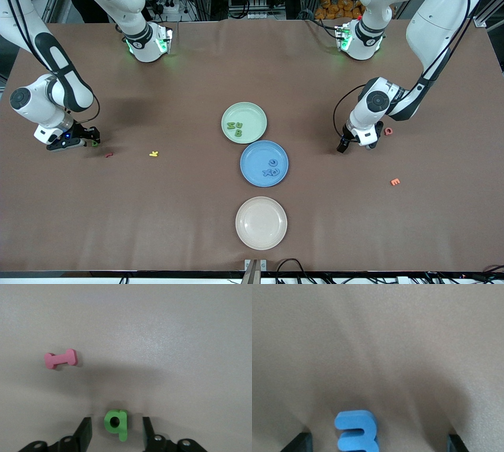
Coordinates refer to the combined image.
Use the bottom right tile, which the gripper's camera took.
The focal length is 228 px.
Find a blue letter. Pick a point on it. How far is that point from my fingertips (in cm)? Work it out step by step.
Where the fingertips would meet: at (380, 444), depth ≈ 16.4 cm
Blue letter: at (358, 441), depth ≈ 13.4 cm
Ahead = object depth - fingertip depth = 13.4 - 16.4 = -3.0 cm
Right of the fingertips ≈ -1.1 cm
Down from the fingertips ≈ -1.3 cm
Straight-line distance = √(ahead² + right² + down²) = √((-3.0)² + (-1.1)² + (-1.3)²) = 3.4 cm
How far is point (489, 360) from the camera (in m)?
0.135
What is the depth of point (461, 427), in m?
0.141
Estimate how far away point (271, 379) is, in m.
0.136
